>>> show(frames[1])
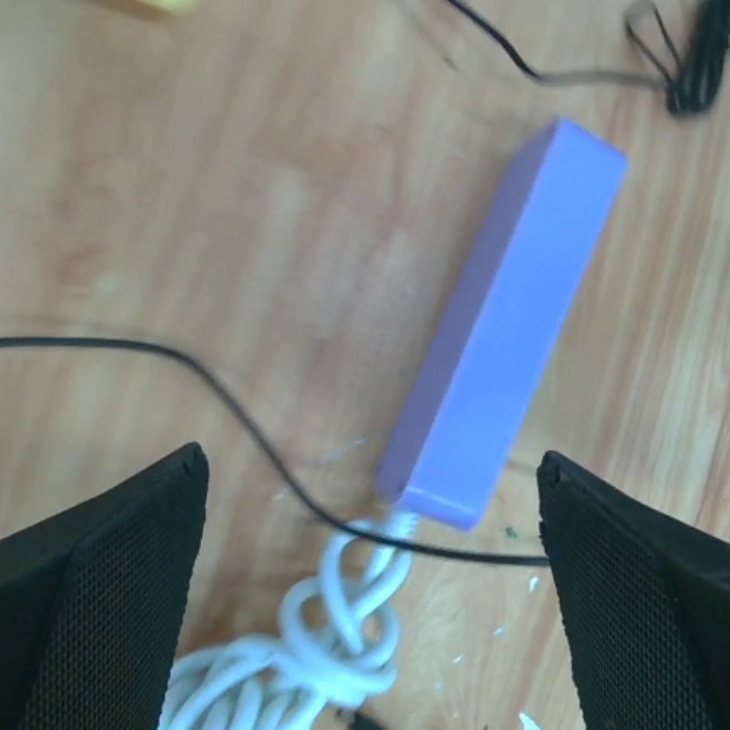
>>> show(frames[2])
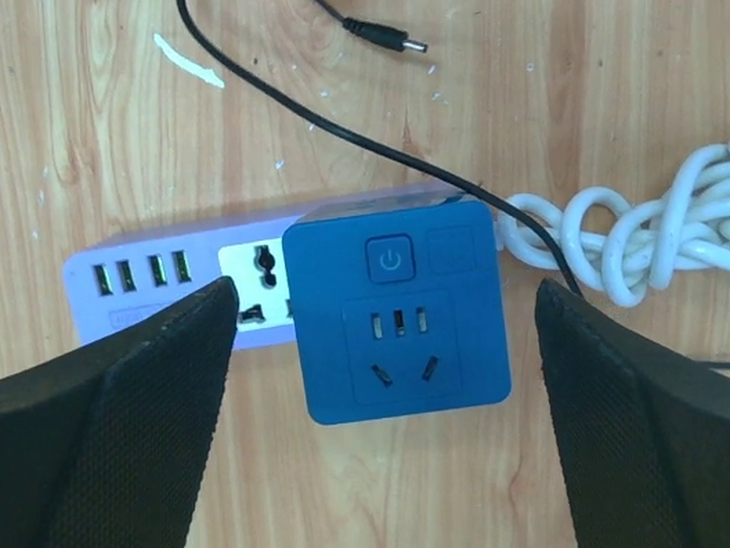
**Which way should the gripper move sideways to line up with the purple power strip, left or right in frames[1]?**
Right

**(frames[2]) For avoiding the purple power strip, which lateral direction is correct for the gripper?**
Right

